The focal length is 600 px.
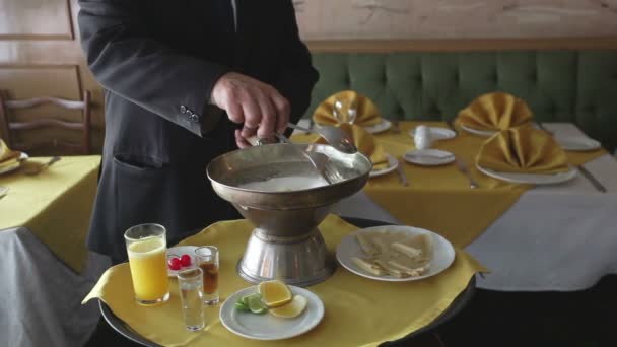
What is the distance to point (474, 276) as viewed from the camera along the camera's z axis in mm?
942

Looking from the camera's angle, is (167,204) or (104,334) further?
(104,334)

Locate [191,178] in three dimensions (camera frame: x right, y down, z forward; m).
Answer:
(-0.26, 0.01, 1.31)

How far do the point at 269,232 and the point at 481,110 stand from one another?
4.73 ft

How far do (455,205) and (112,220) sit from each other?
846mm

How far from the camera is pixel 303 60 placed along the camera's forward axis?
4.83 ft

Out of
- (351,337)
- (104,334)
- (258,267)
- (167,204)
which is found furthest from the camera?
(104,334)

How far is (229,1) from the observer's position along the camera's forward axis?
4.23 ft

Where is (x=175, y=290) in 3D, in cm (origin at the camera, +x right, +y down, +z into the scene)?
(-21, 19, 96)

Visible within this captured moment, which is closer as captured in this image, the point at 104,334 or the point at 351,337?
the point at 351,337

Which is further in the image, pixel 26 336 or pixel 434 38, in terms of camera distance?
pixel 434 38

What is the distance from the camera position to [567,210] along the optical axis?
151 centimetres

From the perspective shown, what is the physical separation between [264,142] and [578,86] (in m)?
2.16

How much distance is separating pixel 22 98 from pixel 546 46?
2.65 metres

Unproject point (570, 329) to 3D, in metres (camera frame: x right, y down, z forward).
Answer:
(0.89, 0.53, 2.03)

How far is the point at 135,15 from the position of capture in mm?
1192

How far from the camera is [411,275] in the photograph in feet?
3.09

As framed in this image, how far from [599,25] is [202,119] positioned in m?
2.40

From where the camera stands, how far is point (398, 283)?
0.95m

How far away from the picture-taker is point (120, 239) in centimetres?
134

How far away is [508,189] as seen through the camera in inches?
60.4

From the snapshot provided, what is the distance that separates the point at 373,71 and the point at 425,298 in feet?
6.69

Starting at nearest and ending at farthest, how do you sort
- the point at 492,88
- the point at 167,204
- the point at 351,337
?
the point at 351,337 → the point at 167,204 → the point at 492,88
